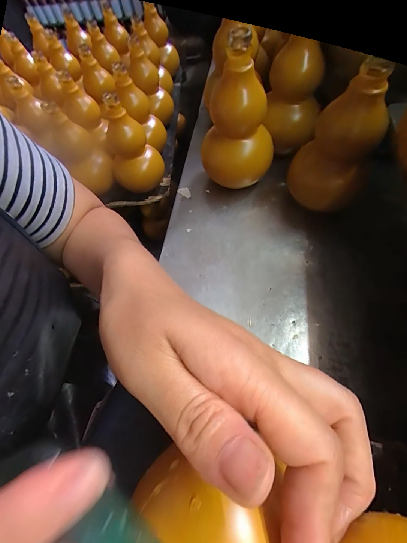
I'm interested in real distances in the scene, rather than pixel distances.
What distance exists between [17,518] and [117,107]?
0.483 metres

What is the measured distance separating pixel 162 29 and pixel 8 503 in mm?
872

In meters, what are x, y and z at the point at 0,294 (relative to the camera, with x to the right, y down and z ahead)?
(-0.141, 0.016, 0.171)

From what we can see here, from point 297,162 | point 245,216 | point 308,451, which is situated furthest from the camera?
point 245,216

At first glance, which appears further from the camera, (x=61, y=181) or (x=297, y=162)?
(x=297, y=162)

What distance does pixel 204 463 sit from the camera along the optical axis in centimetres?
7.4

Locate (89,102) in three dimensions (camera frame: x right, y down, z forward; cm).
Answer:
(-23.0, -34.2, 49.7)

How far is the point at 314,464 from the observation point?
0.253 feet

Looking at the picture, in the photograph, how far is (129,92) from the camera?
465 millimetres

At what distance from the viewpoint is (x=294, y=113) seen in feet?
1.036

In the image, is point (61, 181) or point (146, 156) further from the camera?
point (146, 156)

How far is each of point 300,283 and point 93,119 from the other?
543mm

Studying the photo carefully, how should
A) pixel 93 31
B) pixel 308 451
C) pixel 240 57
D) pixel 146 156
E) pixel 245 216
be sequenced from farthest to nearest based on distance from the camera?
pixel 93 31 > pixel 146 156 > pixel 245 216 > pixel 240 57 > pixel 308 451

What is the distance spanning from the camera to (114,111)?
0.409 meters

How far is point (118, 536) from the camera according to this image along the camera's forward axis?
76mm

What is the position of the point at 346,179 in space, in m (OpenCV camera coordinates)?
(0.169, -0.109, 0.292)

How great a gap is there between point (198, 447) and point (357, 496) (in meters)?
0.061

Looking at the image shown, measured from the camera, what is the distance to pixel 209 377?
89mm

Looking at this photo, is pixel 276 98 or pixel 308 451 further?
pixel 276 98

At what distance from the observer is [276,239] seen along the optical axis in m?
0.347

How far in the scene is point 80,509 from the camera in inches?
2.62

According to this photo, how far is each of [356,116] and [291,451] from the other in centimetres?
27.6

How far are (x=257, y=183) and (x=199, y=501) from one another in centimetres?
35.3
